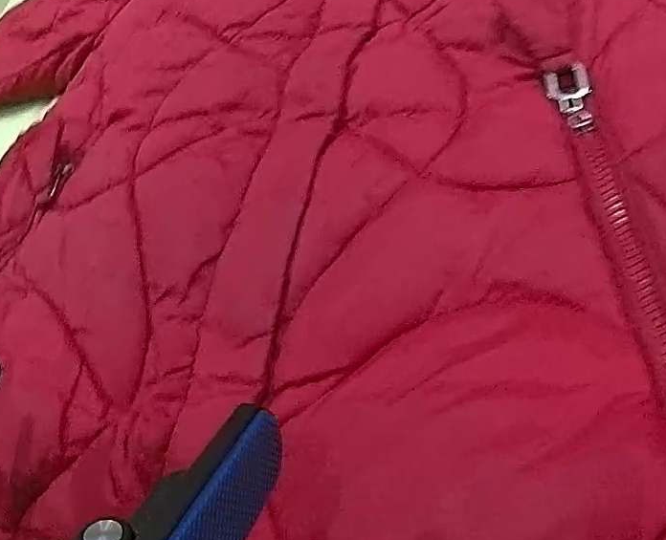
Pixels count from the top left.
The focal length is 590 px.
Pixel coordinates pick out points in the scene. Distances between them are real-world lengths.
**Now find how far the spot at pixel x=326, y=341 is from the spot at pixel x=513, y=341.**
0.078 m

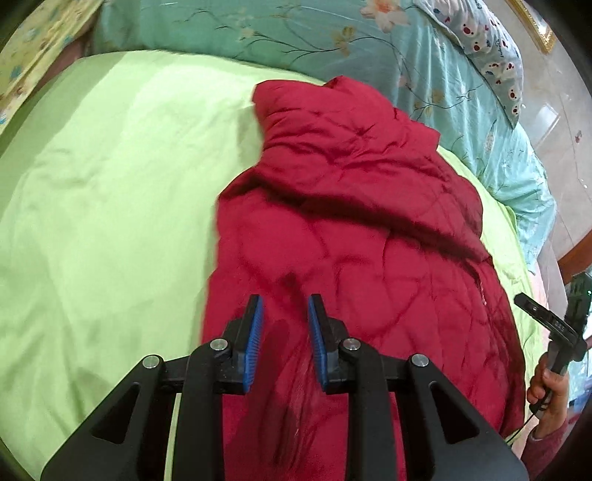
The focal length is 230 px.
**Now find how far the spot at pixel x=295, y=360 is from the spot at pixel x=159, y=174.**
0.211 m

